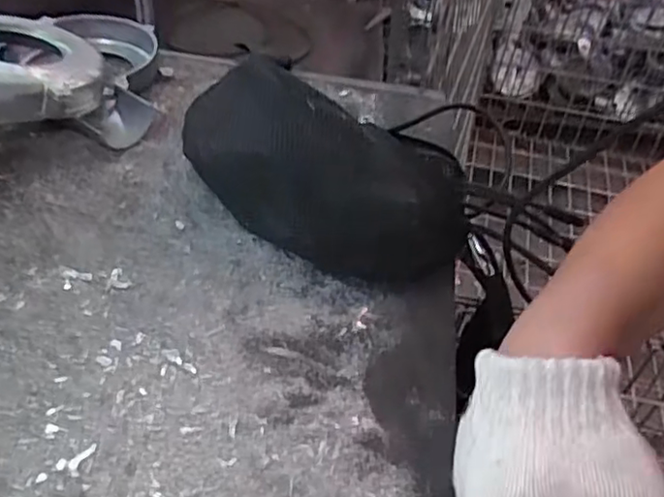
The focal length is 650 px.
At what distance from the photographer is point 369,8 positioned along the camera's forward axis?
87.46 inches

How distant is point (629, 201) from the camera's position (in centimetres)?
40.6

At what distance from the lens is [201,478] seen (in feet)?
1.20

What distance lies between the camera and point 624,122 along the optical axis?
1.67 meters

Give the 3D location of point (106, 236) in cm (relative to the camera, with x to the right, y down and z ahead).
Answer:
(-17.6, -0.9, 50.0)

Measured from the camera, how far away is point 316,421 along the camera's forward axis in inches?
15.76

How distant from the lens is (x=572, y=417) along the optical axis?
298 millimetres

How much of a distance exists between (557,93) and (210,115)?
1.37 metres

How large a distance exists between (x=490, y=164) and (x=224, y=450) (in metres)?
1.39

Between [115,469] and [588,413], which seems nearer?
[588,413]

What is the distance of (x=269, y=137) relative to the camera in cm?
50.9

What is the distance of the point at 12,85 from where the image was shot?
1.688 ft

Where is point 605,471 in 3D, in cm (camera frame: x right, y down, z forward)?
(11.8, 9.7, 28.5)

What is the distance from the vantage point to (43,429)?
1.234 ft

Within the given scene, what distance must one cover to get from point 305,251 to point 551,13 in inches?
53.85

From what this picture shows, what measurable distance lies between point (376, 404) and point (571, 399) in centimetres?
14.2

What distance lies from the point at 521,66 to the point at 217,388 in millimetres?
1454

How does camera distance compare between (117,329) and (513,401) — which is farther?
(117,329)

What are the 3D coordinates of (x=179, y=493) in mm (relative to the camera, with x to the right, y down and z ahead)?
(-85, 136, 358)

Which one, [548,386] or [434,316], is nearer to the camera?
[548,386]

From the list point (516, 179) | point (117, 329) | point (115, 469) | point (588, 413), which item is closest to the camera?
point (588, 413)

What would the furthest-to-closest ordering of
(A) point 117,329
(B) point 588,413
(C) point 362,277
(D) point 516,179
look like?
1. (D) point 516,179
2. (C) point 362,277
3. (A) point 117,329
4. (B) point 588,413

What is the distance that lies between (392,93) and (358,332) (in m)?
0.34
